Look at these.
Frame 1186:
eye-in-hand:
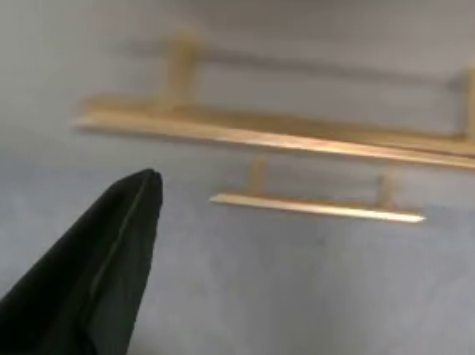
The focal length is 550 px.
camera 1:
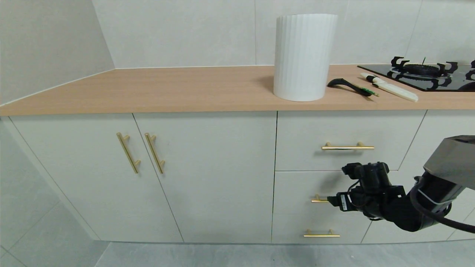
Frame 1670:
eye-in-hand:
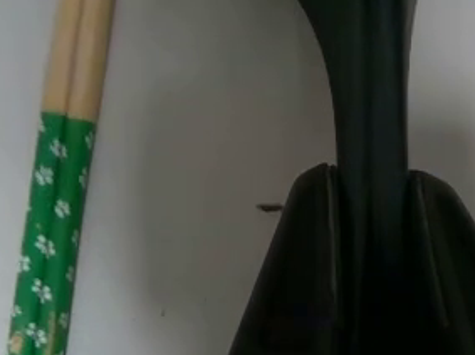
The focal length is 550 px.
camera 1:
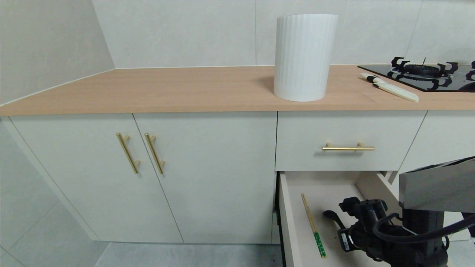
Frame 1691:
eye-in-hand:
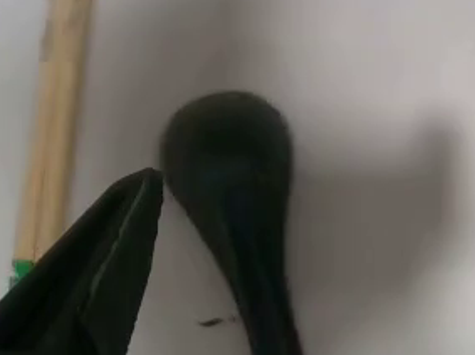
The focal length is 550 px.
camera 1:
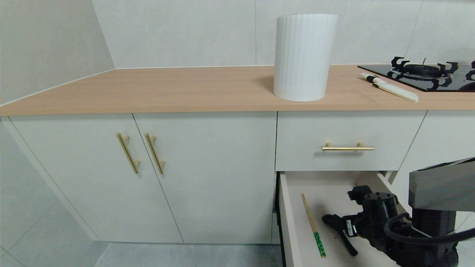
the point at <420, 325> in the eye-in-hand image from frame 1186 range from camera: 47.0 cm
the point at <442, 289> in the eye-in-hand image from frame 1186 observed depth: 46.8 cm
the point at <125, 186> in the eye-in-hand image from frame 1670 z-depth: 16.1 cm
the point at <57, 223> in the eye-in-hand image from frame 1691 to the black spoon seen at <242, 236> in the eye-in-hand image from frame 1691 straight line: 6.4 cm
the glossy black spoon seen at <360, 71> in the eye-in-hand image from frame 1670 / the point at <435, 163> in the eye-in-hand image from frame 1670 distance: 5.3 cm
